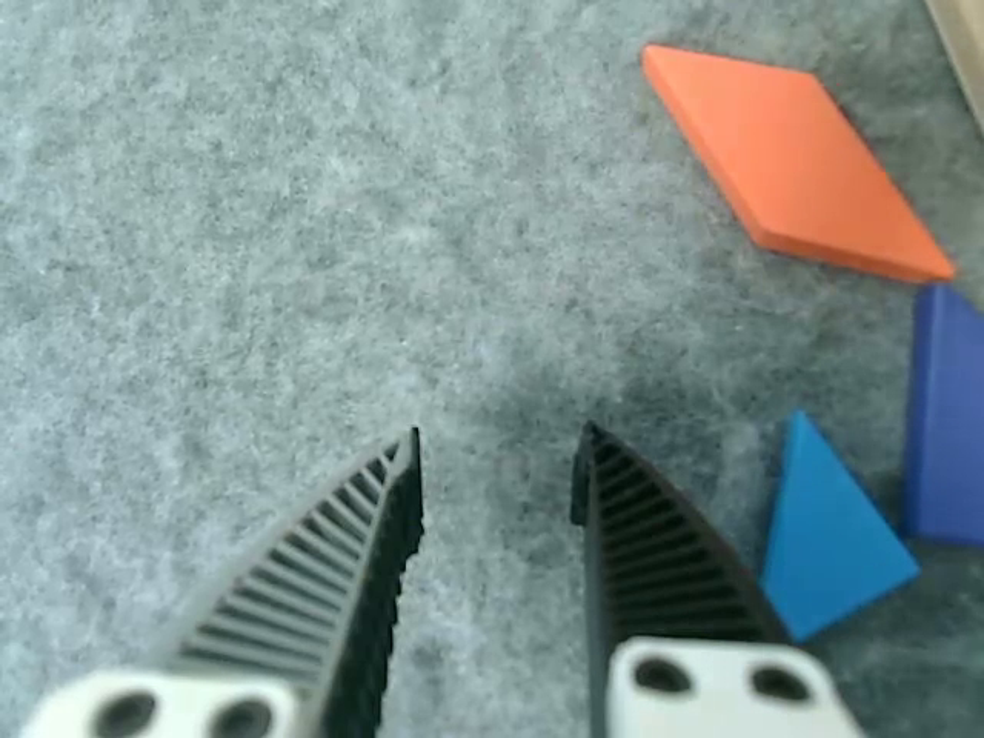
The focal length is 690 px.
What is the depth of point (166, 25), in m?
0.189
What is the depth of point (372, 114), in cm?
17.0
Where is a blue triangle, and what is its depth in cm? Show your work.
Pixel: (835, 557)
Edges: (766, 559), (861, 489)
Span in the image = √((861 − 766)² + (559 − 489)²) = 118 px
True span ≈ 2.1 cm
Distance from the camera = focal length × true span / span in the image = 690 × 2.1 / 118 = 12.3 cm
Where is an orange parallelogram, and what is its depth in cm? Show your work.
Pixel: (811, 196)
Edges: (735, 209), (849, 126)
Span in the image = √((849 − 735)² + (209 − 126)²) = 141 px
True span ≈ 2.6 cm
Distance from the camera = focal length × true span / span in the image = 690 × 2.6 / 141 = 12.7 cm
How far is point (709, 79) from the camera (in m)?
0.142
